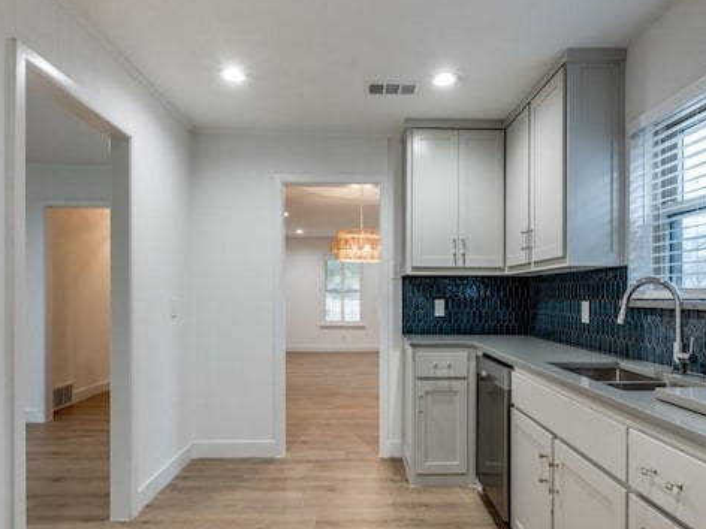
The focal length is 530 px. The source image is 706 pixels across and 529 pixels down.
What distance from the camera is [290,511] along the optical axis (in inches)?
112

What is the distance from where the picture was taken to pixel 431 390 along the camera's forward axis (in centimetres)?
324

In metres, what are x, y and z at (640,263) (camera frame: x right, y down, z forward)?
(1.35, 0.00, 2.46)

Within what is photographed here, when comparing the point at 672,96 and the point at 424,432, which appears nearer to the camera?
the point at 672,96

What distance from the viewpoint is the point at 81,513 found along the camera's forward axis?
2.87 meters

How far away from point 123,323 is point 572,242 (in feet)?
7.64

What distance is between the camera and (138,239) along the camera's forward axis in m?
2.95

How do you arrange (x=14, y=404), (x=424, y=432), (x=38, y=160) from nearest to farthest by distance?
(x=14, y=404) → (x=424, y=432) → (x=38, y=160)

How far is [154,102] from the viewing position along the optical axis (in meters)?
3.22

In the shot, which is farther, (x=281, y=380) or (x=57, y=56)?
(x=281, y=380)

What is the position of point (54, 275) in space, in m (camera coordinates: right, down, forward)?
(-3.06, 0.13, 5.49)

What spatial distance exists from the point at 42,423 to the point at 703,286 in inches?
211

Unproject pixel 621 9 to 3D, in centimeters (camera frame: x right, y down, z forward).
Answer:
(111, -104, 223)

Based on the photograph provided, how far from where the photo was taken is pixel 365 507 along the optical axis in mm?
2910

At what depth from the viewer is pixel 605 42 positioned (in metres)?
2.50

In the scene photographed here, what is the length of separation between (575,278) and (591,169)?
0.83 m

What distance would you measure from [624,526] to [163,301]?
275cm

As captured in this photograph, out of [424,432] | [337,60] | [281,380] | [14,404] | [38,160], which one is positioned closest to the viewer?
[14,404]

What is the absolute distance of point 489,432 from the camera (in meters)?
2.82

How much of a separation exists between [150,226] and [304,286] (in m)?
8.24

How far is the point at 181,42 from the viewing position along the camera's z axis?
258 cm

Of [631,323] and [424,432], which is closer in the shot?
[631,323]

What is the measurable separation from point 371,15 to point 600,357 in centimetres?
189
